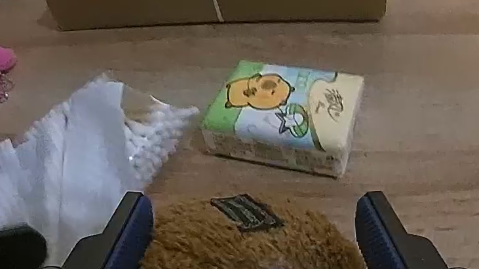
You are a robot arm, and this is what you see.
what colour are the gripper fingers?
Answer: They're a dark grey, close to black.
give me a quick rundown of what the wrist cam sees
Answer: A wood-look surface holds a small pack with a cartoon animal on it, with a bunch of cotton swabs in white wrapping to its left. A fuzzy item with a dark label sits at the bottom between the dark gripper fingers. Part of a box shows along the top edge, and a bit of something pink is at the left edge.
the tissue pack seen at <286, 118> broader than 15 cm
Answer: No.
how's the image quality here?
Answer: A bit soft and grainy, but usable.
